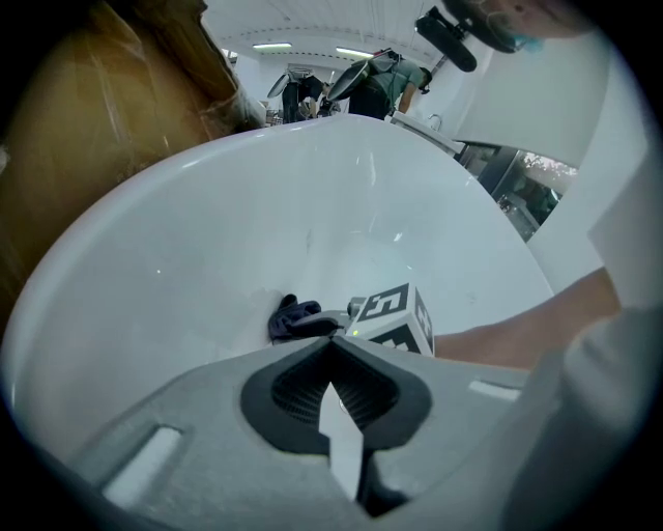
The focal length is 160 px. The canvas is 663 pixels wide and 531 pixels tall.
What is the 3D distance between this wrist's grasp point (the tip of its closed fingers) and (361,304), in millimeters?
76

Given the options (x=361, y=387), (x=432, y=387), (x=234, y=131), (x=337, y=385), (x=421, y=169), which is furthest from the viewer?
(x=421, y=169)

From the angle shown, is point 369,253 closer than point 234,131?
No

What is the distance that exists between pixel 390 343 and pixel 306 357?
0.244 ft

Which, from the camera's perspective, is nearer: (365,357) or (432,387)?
(432,387)

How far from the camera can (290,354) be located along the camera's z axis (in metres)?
0.079

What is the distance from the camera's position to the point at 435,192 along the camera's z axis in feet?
2.100

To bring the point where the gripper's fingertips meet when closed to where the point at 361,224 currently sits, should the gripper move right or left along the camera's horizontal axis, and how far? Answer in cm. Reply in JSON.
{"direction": "right", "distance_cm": 13.3}

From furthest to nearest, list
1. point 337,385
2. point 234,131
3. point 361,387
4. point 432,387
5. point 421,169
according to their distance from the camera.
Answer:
1. point 421,169
2. point 234,131
3. point 337,385
4. point 361,387
5. point 432,387

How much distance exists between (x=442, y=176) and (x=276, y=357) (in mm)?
920

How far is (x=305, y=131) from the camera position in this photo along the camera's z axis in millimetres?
182

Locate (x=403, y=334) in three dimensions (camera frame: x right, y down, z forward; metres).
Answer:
(0.057, 0.057, 0.111)

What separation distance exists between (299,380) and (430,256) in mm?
768

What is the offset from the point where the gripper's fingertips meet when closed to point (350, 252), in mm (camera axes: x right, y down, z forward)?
(75, -98, 569)

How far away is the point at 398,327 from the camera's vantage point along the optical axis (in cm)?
11.2

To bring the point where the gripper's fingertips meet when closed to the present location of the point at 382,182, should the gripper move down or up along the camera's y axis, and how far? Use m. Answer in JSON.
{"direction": "up", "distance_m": 0.447}

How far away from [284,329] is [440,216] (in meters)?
0.787

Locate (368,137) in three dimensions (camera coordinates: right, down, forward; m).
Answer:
(0.168, -0.575, 0.594)

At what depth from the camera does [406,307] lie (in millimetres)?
117

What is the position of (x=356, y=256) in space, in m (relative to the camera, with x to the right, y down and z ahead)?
(0.110, -0.026, 0.676)

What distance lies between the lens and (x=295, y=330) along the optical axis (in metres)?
0.219

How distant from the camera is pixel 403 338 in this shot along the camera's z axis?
4.41 inches

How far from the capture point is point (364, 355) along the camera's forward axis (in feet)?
0.254

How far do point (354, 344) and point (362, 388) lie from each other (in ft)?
0.085

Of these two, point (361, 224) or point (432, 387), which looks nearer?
point (432, 387)

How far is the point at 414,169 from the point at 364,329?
32.98 inches

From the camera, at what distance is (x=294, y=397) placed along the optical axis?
0.217 feet
